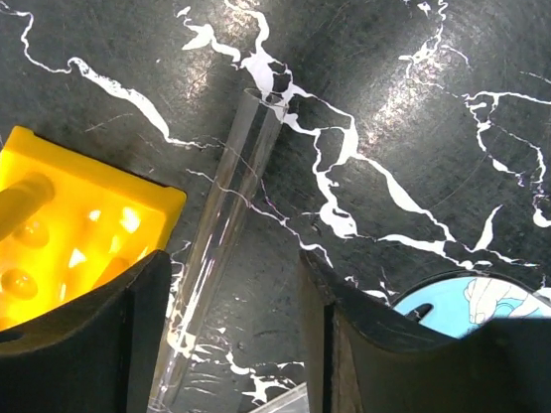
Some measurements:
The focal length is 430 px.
To push the yellow holed rack near (74, 217) off the nearer of the photo's left and right edges, which side of it do I poke, right or left?

right

If a crop mistakenly cut the part of the yellow holed rack near (74, 217) out of the photo, which half was kept, right or left?

right

